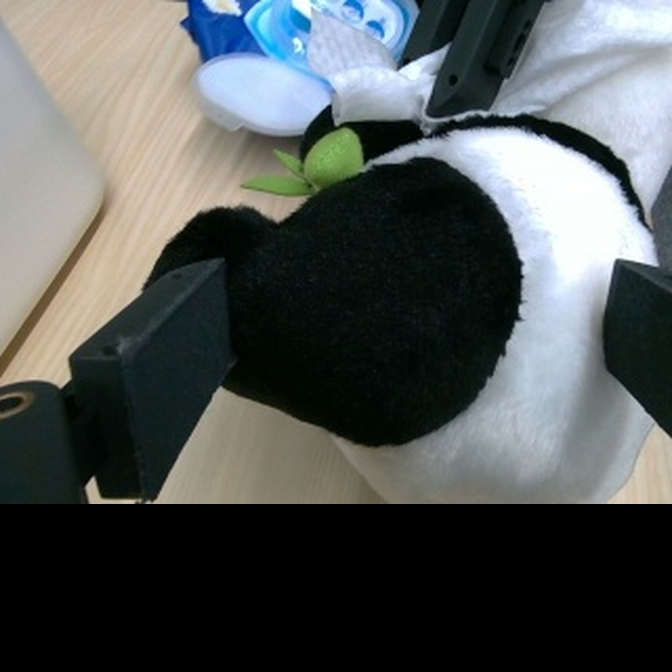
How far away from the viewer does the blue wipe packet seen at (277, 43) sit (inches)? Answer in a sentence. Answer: I'd say 12.0 inches.
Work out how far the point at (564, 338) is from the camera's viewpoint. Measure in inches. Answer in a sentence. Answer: The depth is 3.9 inches.
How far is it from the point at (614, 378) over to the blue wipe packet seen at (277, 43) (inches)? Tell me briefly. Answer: About 11.2 inches, straight-line.
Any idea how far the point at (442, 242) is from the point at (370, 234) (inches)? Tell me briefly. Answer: Approximately 0.6 inches.
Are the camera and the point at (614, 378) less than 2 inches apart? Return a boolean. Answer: false
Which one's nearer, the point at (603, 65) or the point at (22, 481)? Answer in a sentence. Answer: The point at (22, 481) sits closer.
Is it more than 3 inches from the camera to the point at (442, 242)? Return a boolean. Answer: true
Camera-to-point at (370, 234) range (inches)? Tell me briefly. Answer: Depth: 4.2 inches.
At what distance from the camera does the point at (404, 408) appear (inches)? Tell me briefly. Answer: 3.7 inches from the camera.
